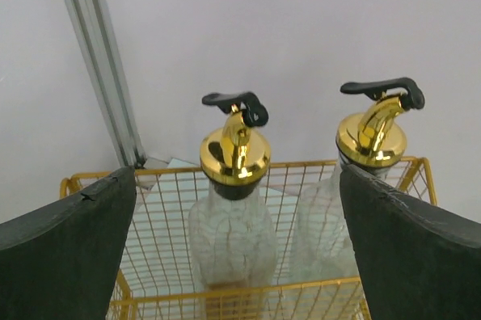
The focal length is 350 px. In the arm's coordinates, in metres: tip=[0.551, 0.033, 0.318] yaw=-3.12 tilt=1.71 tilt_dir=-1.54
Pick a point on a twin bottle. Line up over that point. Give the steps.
Twin bottle: pixel (232, 234)
Going straight down, the gripper lands at: (234, 276)
Error right in the picture: about -0.002 m
Error up in the picture: about 0.010 m
Picture right, in the arm's axes = (cos(yaw), sin(yaw)) = (cos(-3.12), sin(-3.12)) = (-1.000, -0.022)
Picture up, in the arm's axes = (-sin(yaw), cos(yaw)) = (0.022, -1.000)
Move = error right * picture right + error up * picture up = -0.002 * (-1.000, -0.022) + 0.010 * (0.022, -1.000) = (0.002, -0.010) m
Target = tip + move = (0.551, 0.033) + (0.002, -0.010) = (0.553, 0.023) m
Distance to move = sqrt(0.002^2 + (-0.010)^2) = 0.010 m
Lined up to begin with (within 0.02 m)? 0.010 < 0.02, so yes
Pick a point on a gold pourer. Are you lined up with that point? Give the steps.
Gold pourer: pixel (370, 137)
Going straight down, the gripper lands at: (234, 276)
Error right in the picture: about 0.067 m
Error up in the picture: about 0.029 m
Picture right, in the arm's axes = (cos(yaw), sin(yaw)) = (cos(-3.12), sin(-3.12)) = (-1.000, -0.022)
Picture up, in the arm's axes = (-sin(yaw), cos(yaw)) = (0.022, -1.000)
Move = error right * picture right + error up * picture up = 0.067 * (-1.000, -0.022) + 0.029 * (0.022, -1.000) = (-0.066, -0.030) m
Target = tip + move = (0.551, 0.033) + (-0.066, -0.030) = (0.485, 0.003) m
Distance to move = sqrt((-0.066)^2 + (-0.030)^2) = 0.072 m
Lined up (within 0.02 m)? 0.072 >= 0.02, so no
